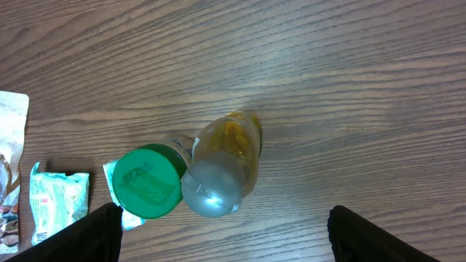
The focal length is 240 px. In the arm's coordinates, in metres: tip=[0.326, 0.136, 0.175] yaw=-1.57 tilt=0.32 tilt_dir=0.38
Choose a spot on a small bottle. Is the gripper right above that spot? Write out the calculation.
Small bottle: pixel (219, 179)
Spot straight below the gripper: (235, 195)
Offset right in the picture ≈ -0.008 m
Offset up in the picture ≈ 0.008 m
Picture right, in the arm's axes = (cos(yaw), sin(yaw)) = (cos(-1.57), sin(-1.57)) = (0.001, -1.000)
Picture up, in the arm's axes = (-sin(yaw), cos(yaw)) = (1.000, 0.001)
Move = offset right × picture right + offset up × picture up = -0.008 × (0.001, -1.000) + 0.008 × (1.000, 0.001) = (0.008, 0.008) m
Goal = tip + move = (0.326, 0.136) + (0.008, 0.008) = (0.334, 0.144) m
Length of the move = √(0.008² + 0.008²) = 0.011 m
Lined up (within 0.02 m)? 0.011 < 0.02, so yes
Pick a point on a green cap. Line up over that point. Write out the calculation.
Green cap: pixel (151, 167)
Spot straight below the gripper: (235, 195)
Offset right in the picture ≈ -0.084 m
Offset up in the picture ≈ -0.014 m, after correcting for the viewing angle (in raw pixels, the point is above the landing spot)
Picture right, in the arm's axes = (cos(yaw), sin(yaw)) = (cos(-1.57), sin(-1.57)) = (0.001, -1.000)
Picture up, in the arm's axes = (-sin(yaw), cos(yaw)) = (1.000, 0.001)
Move = offset right × picture right + offset up × picture up = -0.084 × (0.001, -1.000) + (-0.014) × (1.000, 0.001) = (-0.014, 0.084) m
Goal = tip + move = (0.326, 0.136) + (-0.014, 0.084) = (0.312, 0.220) m
Length of the move = √((-0.014)² + 0.084²) = 0.085 m
Lined up before moving (within 0.02 m)? 0.085 ≥ 0.02, so no
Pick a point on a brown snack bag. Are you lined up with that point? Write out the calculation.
Brown snack bag: pixel (13, 101)
Spot straight below the gripper: (235, 195)
Offset right in the picture ≈ -0.314 m
Offset up in the picture ≈ 0.041 m
Picture right, in the arm's axes = (cos(yaw), sin(yaw)) = (cos(-1.57), sin(-1.57)) = (0.001, -1.000)
Picture up, in the arm's axes = (-sin(yaw), cos(yaw)) = (1.000, 0.001)
Move = offset right × picture right + offset up × picture up = -0.314 × (0.001, -1.000) + 0.041 × (1.000, 0.001) = (0.041, 0.314) m
Goal = tip + move = (0.326, 0.136) + (0.041, 0.314) = (0.367, 0.450) m
Length of the move = √(0.041² + 0.314²) = 0.317 m
Lined up (within 0.02 m)? 0.317 ≥ 0.02, so no
